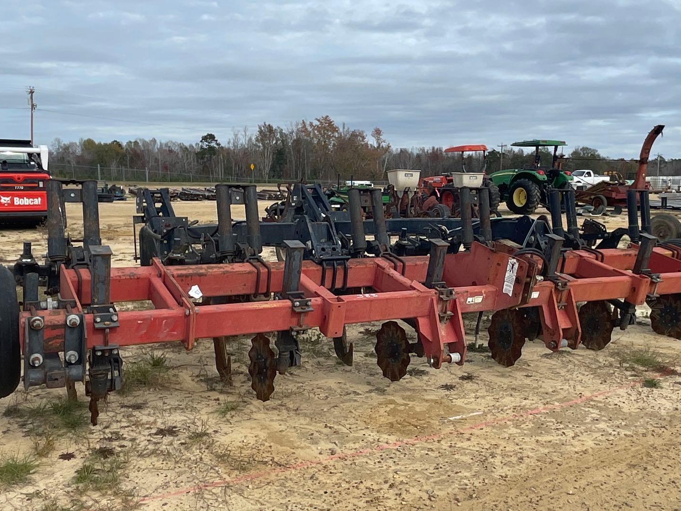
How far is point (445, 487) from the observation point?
3362mm

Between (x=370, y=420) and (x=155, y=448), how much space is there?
1.29 m

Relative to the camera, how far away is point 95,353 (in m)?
3.81

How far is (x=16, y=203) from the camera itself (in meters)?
16.0

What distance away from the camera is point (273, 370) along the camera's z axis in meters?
4.41

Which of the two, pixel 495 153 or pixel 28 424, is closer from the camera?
pixel 28 424

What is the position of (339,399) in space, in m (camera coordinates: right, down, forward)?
(0.00, 1.00, 4.65)

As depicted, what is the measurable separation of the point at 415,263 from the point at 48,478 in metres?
3.07

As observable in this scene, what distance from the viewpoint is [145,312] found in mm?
3995

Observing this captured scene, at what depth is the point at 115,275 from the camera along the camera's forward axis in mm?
4795

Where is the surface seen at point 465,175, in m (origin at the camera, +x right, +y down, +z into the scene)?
(2.77, -1.76, 14.79)

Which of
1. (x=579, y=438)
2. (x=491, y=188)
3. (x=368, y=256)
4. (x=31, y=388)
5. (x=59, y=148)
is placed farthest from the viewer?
(x=59, y=148)

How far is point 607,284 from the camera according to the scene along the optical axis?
5312 mm

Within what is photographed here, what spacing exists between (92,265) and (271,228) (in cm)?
312

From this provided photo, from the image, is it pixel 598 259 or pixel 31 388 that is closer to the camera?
pixel 31 388

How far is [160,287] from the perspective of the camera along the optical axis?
4.58 metres

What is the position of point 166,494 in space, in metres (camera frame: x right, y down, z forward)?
(-0.84, 1.16, 3.33)

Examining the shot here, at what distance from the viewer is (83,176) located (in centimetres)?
4614

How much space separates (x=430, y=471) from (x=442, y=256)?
1674 mm

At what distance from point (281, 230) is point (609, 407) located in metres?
3.73

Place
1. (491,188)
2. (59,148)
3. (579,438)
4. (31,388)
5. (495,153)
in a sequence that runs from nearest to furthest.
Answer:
(579,438)
(31,388)
(491,188)
(495,153)
(59,148)

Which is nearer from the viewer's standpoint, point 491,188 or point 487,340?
point 487,340

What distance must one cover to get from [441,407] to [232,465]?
4.91 ft
